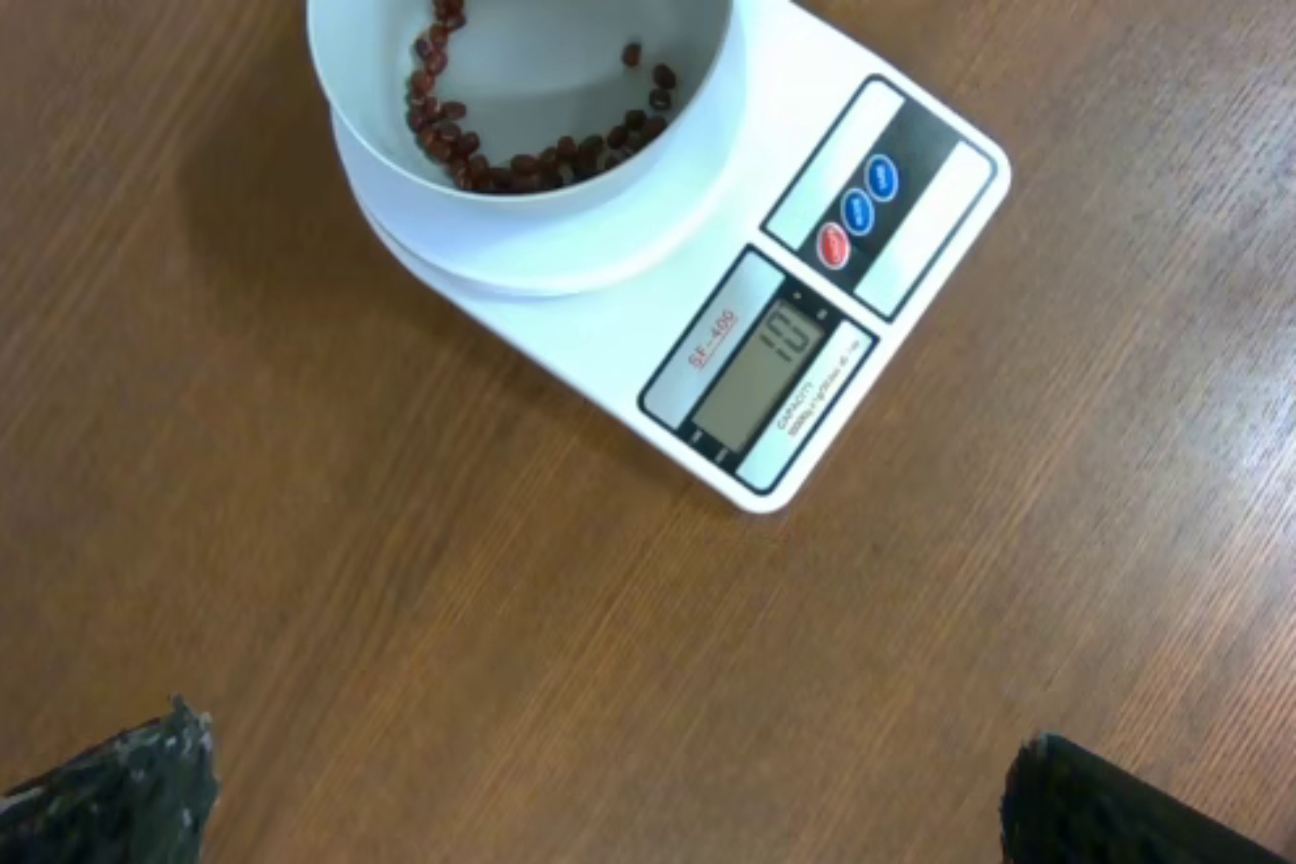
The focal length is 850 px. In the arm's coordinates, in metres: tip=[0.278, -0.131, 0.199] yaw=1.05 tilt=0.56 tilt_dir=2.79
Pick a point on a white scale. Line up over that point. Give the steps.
White scale: at (786, 247)
Going straight down, the gripper lands at: (680, 626)
Gap right in the picture ≈ 0.037 m
Gap up in the picture ≈ 0.129 m
Picture right, in the arm's axes = (cos(yaw), sin(yaw)) = (cos(1.05), sin(1.05)) = (0.498, 0.867)
Picture up, in the arm's axes = (-sin(yaw), cos(yaw)) = (-0.867, 0.498)
Move = gap right * picture right + gap up * picture up = 0.037 * (0.498, 0.867) + 0.129 * (-0.867, 0.498) = (-0.093, 0.096) m
Target = tip + move = (0.278, -0.131) + (-0.093, 0.096) = (0.185, -0.035) m
Length of the move = sqrt((-0.093)^2 + 0.096^2) = 0.134 m
Lined up before moving (within 0.02 m)? 0.134 >= 0.02, so no
